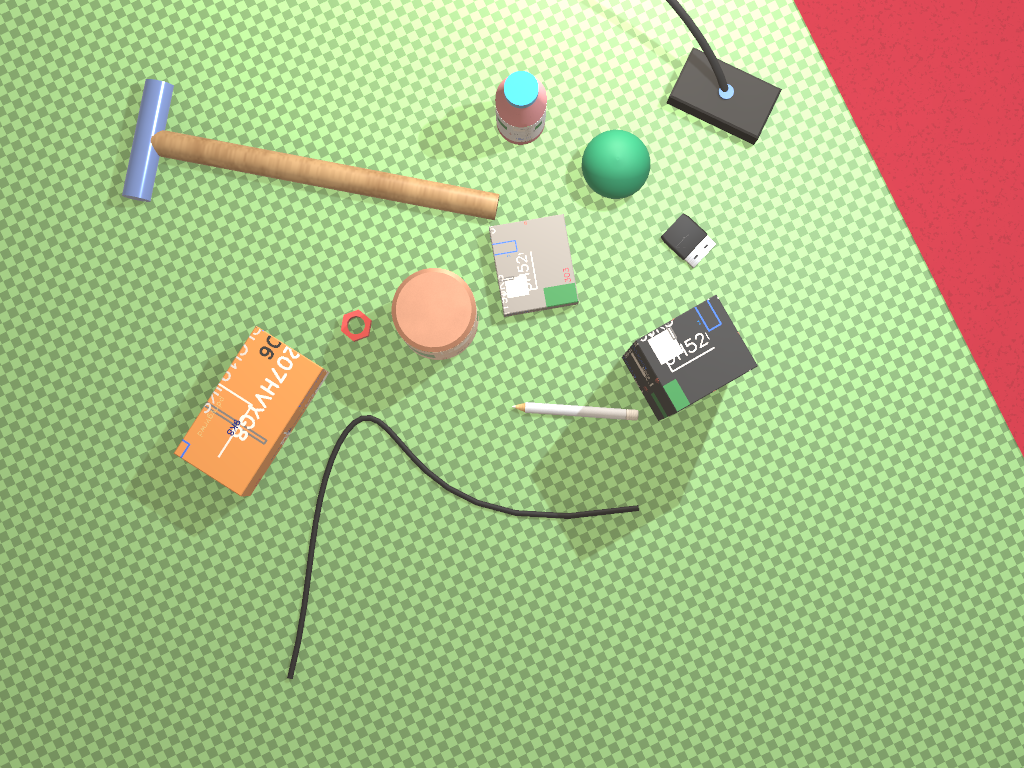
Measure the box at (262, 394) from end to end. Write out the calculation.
True span ≈ 13.5 cm
Edge pixels: (211, 476), (292, 349)
Apparent span = √((292 - 211)² + (476 - 349)²) = 151 px
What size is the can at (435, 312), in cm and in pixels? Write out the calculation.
True span ≈ 8.1 cm
Edge pixels: (435, 268), (435, 359)
Apparent span = 359 - 268 = 91 px
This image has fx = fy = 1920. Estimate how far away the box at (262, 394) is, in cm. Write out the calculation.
Distance = focal length · true span / apparent span = 1920 · 13.5 / 151 = 171.7 cm
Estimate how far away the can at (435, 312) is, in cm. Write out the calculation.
Distance = focal length · true span / apparent span = 1920 · 8.1 / 91 = 170.9 cm
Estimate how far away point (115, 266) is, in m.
1.78
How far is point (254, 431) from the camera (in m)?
1.71
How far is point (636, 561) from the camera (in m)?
1.77
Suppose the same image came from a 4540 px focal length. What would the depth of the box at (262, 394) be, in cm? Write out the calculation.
Distance = focal length · true span / apparent span = 4540 · 13.5 / 151 = 405.9 cm
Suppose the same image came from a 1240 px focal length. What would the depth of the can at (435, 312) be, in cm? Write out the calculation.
Distance = focal length · true span / apparent span = 1240 · 8.1 / 91 = 110.4 cm
